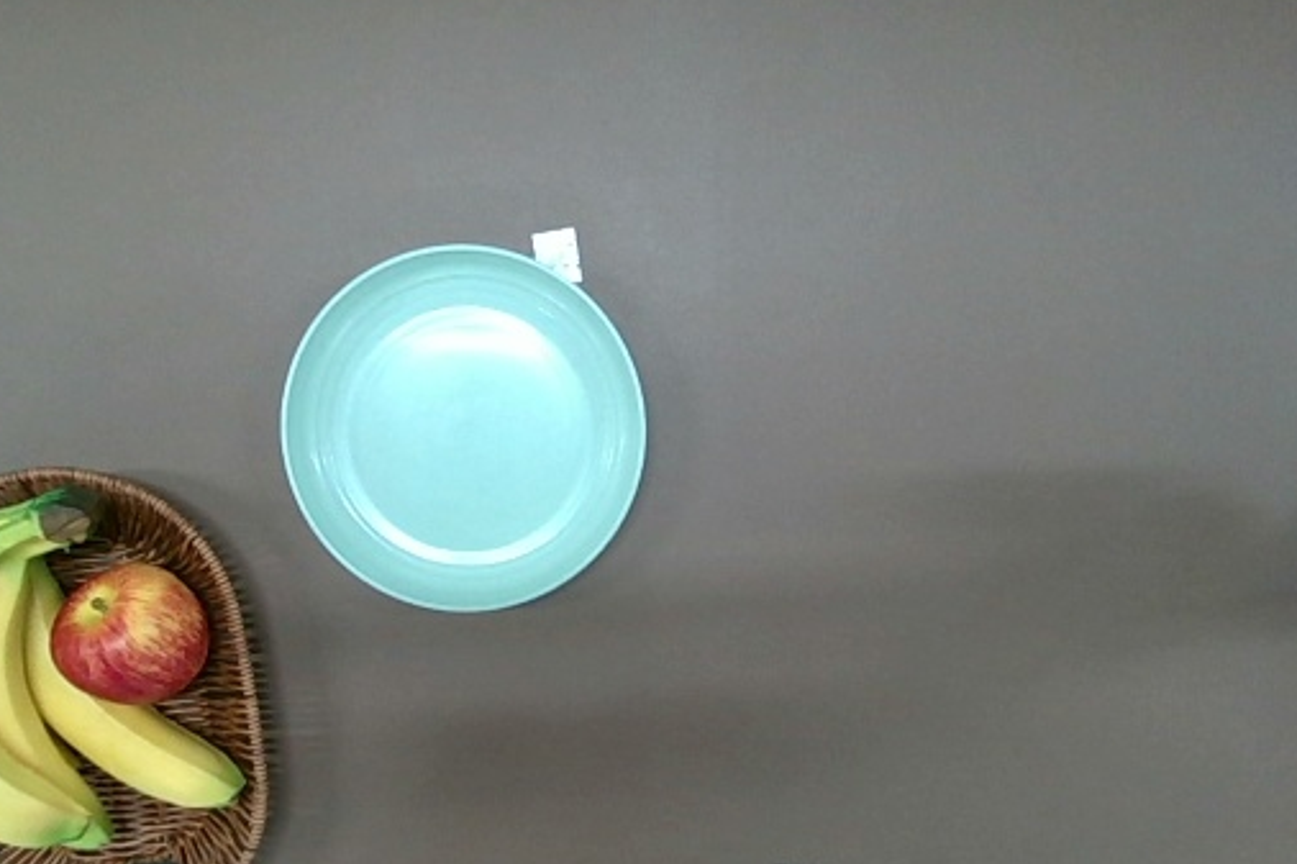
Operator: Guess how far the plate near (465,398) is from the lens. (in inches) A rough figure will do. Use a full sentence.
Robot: The plate near (465,398) is at a depth of 22 in.
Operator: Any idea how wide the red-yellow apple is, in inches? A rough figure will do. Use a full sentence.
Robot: A gripper closing on the red-yellow apple needs an opening of about 3 in.
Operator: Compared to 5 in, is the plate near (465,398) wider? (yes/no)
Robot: Yes
